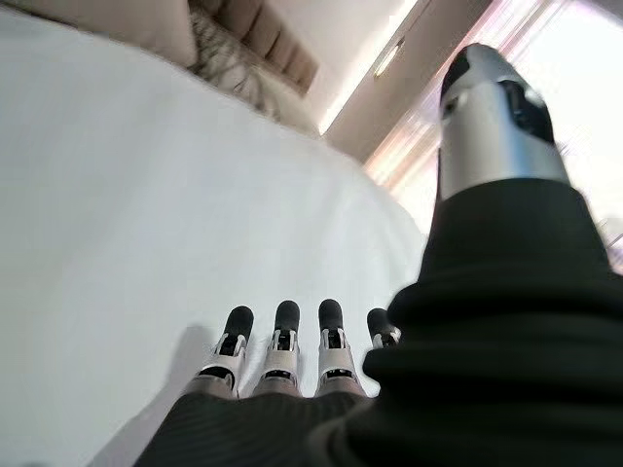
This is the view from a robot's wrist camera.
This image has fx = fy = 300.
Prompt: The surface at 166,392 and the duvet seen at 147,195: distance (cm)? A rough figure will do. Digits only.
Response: 12

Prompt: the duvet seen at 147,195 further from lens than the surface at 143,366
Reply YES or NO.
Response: YES.

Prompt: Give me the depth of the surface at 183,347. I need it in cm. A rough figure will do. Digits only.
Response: 14

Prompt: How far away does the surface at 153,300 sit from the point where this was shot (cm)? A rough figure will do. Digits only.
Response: 15

